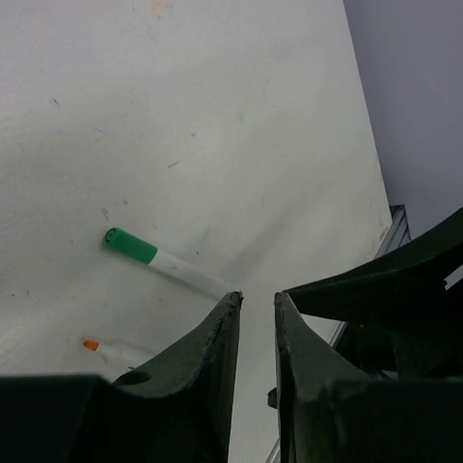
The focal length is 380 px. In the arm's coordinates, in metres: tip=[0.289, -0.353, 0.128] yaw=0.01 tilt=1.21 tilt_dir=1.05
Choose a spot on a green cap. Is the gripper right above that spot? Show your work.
Green cap: at (117, 240)
Where the gripper would land: (100, 287)
Offset right in the picture ~ 0.006 m
Offset up in the picture ~ 0.028 m
Picture right, in the arm's axes = (cos(yaw), sin(yaw)) = (cos(0.01), sin(0.01)) = (1.000, 0.010)
Picture up, in the arm's axes = (-sin(yaw), cos(yaw)) = (-0.010, 1.000)
Move = offset right * picture right + offset up * picture up = 0.006 * (1.000, 0.010) + 0.028 * (-0.010, 1.000) = (0.006, 0.028) m
Target = tip + move = (0.289, -0.353) + (0.006, 0.028) = (0.295, -0.325) m
Length of the move = sqrt(0.006**2 + 0.028**2) = 0.029 m
Lined up (within 0.02 m)? 0.029 >= 0.02, so no
